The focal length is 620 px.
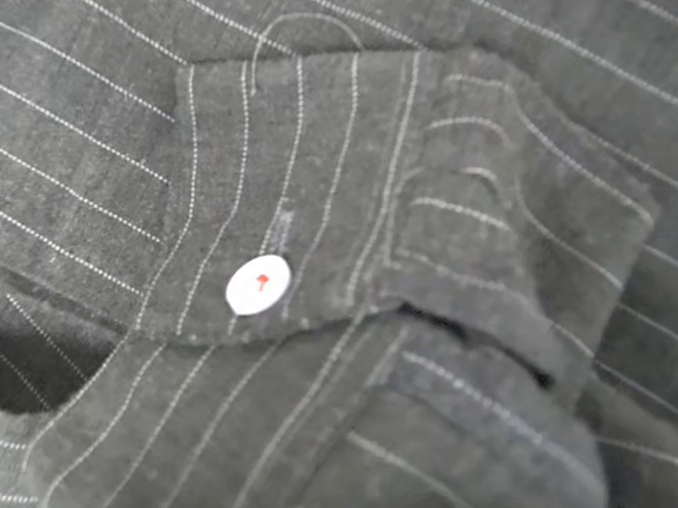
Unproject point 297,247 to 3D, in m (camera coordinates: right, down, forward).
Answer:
(-0.008, -0.001, 0.105)

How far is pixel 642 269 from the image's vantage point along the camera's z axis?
14.1 centimetres

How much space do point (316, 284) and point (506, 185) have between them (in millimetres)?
34

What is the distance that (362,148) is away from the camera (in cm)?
11.5

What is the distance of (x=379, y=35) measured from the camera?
12.7 cm

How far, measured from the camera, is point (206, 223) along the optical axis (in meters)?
0.119

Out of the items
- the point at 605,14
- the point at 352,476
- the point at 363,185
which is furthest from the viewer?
the point at 605,14

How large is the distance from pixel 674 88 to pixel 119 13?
0.107 metres

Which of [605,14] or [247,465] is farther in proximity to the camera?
[605,14]

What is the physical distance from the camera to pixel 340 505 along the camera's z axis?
8.5 cm

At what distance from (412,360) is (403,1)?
0.071 meters

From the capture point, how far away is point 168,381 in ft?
0.320

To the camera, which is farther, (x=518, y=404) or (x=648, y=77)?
(x=648, y=77)

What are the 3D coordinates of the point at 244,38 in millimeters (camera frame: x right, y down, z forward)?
(-20, -41, 124)

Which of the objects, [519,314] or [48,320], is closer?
[519,314]

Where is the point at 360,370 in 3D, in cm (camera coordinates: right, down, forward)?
(0.2, 1.5, 9.0)

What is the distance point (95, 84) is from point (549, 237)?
0.294 feet

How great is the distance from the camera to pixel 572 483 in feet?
0.295

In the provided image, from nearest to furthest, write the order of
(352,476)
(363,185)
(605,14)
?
1. (352,476)
2. (363,185)
3. (605,14)

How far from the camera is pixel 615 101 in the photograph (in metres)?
0.135

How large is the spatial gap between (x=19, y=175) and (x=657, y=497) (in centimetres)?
12.5

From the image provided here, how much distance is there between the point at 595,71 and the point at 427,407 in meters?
0.078

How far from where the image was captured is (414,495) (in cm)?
8.6
